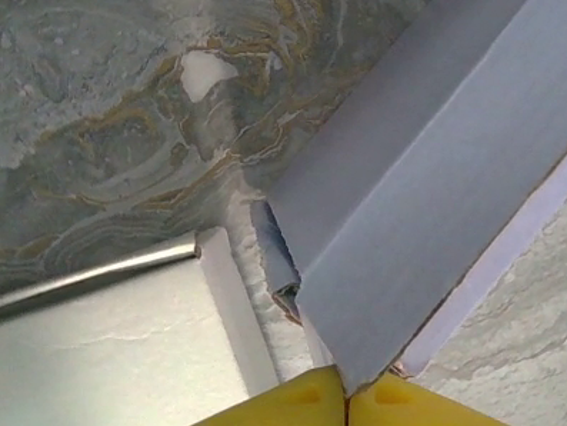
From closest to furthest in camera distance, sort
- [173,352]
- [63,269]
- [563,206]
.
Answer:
[173,352] < [63,269] < [563,206]

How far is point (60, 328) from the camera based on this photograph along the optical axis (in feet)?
0.673

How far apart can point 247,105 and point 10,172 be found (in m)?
0.094

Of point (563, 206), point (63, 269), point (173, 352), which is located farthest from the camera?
point (563, 206)

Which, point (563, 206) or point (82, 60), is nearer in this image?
point (82, 60)

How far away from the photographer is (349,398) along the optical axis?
7.9cm

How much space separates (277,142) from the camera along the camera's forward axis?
232mm

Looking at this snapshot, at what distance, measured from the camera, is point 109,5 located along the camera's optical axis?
0.704 ft

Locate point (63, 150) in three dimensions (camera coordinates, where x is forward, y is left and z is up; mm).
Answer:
(223, 84, 24)

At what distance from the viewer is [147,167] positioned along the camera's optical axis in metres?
0.228

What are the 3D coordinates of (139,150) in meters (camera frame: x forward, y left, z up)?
(0.226, 0.056, 0.025)

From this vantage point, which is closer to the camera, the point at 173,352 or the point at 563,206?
the point at 173,352

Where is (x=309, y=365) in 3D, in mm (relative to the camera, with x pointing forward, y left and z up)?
(253, -12, -68)

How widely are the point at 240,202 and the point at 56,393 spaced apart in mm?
97

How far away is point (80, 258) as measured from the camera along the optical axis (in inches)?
9.14

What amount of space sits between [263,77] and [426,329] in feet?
0.528

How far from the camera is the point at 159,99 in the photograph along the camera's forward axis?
223mm

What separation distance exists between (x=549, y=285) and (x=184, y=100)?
7.41 inches

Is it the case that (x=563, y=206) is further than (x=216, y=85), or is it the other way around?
(x=563, y=206)

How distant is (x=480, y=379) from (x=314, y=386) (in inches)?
8.32

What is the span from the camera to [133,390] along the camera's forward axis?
0.212m

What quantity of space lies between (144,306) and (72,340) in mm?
28

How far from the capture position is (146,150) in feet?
0.744
